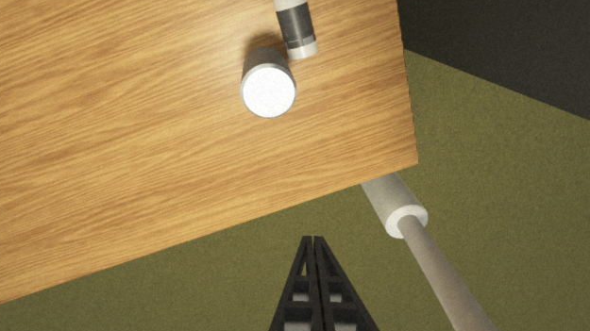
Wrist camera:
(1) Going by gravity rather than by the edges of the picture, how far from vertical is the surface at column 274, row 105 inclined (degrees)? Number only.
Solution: 90
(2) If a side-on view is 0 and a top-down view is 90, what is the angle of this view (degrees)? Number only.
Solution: 57
